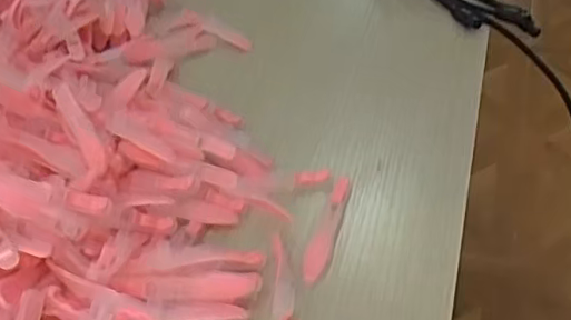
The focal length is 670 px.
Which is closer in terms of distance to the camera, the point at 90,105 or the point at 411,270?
the point at 411,270

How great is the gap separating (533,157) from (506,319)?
1.275 feet

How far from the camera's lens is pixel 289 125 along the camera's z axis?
31.11 inches

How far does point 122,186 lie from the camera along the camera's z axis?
41.4cm

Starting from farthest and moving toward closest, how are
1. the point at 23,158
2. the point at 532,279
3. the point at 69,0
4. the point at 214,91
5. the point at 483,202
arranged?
the point at 483,202 → the point at 532,279 → the point at 214,91 → the point at 69,0 → the point at 23,158

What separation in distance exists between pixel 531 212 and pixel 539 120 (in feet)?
0.838

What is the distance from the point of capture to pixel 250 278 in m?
0.367

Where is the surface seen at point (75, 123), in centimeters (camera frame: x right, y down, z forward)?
(-13.2, -2.3, 42.6)

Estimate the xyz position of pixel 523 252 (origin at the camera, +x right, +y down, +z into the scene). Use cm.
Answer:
(45.8, 17.8, 128.2)

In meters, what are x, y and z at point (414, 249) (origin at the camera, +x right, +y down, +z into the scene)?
(0.076, 0.053, 0.393)

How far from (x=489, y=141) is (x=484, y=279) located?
32.6cm

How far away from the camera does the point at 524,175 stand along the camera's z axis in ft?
4.536

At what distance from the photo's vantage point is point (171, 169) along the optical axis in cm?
42.6

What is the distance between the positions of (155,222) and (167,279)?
2.02 inches

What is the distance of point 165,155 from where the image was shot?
428 mm

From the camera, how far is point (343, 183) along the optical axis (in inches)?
16.71

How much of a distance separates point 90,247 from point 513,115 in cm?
126.8

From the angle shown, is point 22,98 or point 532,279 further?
point 532,279

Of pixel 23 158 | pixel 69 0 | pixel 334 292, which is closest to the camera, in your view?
pixel 334 292

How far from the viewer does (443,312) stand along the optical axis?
35.7cm

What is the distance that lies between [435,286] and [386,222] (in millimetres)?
56

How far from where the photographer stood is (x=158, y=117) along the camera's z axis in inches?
17.70

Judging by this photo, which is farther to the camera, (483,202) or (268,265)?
(483,202)
